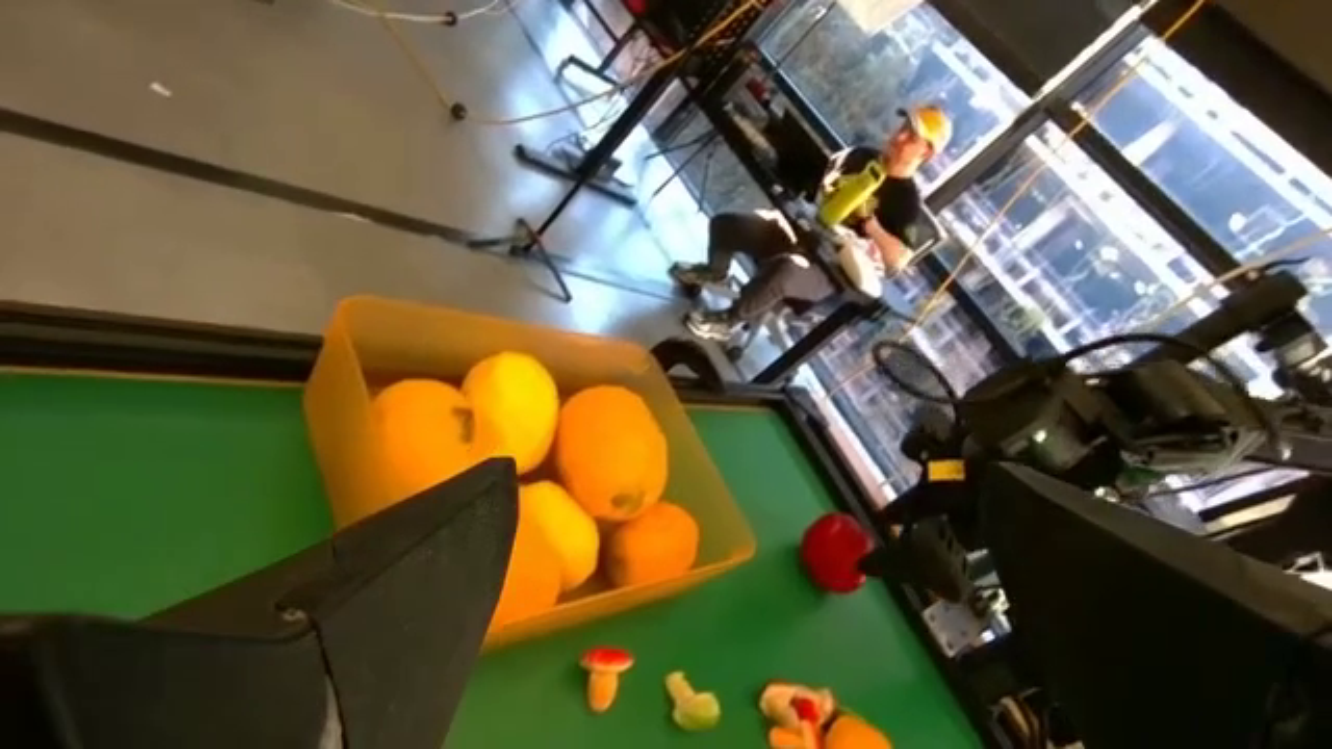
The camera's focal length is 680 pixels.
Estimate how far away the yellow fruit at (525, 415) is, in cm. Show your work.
Real size ≈ 6.7 cm
Opposite edges: (490, 356), (546, 451)
Size in the image = sqrt((546 - 490)^2 + (451 - 356)^2) = 110 px
Depth = focal length * real size / size in the image = 680 * 6.7 / 110 = 41.4 cm
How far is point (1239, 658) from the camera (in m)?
0.061
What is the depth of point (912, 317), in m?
2.259
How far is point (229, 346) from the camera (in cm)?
33.6
